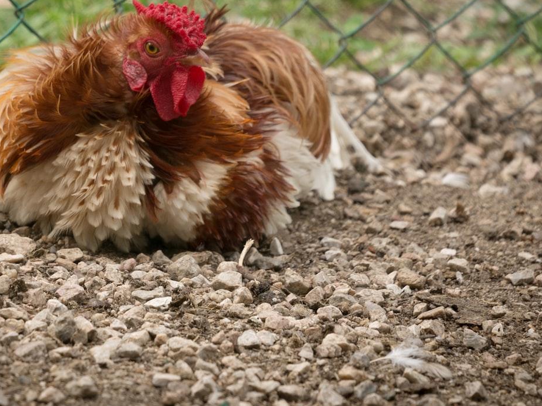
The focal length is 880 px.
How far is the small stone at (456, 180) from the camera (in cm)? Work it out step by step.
Opposite edges: (441, 179), (469, 182)
True span ~ 11.1 cm
Span in pixels = sqrt((469 - 441)**2 + (182 - 179)**2) = 28 px
Depth = focal length * true span / span in pixels = 880 * 11.1 / 28 = 348.9 cm
